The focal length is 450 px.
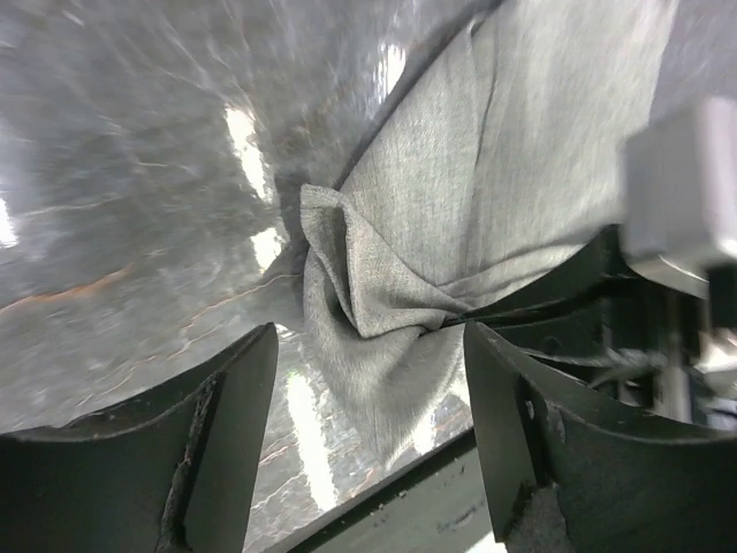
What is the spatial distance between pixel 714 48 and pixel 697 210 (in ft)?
1.11

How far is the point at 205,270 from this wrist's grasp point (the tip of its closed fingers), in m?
0.08

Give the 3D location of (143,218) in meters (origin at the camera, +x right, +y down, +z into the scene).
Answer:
(-0.084, -0.022, 0.163)

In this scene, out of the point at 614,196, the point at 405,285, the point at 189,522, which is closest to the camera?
the point at 189,522

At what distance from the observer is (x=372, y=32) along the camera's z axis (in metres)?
0.19

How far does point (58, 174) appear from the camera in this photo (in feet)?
0.48

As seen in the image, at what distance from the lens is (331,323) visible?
0.20 metres

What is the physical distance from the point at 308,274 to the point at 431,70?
10.8cm

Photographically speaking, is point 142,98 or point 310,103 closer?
point 142,98

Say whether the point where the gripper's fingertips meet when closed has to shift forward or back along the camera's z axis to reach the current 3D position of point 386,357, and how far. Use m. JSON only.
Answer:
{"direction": "forward", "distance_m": 0.052}

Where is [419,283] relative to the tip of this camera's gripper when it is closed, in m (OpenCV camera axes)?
(0.025, -0.016, 0.087)

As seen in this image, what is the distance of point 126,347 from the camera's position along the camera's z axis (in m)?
0.17

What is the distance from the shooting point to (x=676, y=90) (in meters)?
0.33

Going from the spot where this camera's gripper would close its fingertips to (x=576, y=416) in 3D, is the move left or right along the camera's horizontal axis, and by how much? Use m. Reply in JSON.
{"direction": "right", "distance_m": 0.035}

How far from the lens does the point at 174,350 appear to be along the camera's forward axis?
18.7cm

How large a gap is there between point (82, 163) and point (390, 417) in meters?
0.14

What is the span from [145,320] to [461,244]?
0.531ft

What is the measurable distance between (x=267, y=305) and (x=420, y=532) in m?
0.23

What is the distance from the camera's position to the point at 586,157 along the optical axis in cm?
28.9

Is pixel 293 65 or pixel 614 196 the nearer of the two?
pixel 293 65

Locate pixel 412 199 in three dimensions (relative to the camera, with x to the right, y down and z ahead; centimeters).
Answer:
(1.8, -3.8, 22.1)

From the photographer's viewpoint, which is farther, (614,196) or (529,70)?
(614,196)

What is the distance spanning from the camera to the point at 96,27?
0.14 m

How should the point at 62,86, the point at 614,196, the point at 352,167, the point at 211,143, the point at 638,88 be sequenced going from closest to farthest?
the point at 62,86 < the point at 211,143 < the point at 352,167 < the point at 638,88 < the point at 614,196

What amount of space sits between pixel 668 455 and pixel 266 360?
0.11m

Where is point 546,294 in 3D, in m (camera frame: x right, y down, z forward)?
(0.074, 0.007, 0.194)

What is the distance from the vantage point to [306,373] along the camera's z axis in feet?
0.75
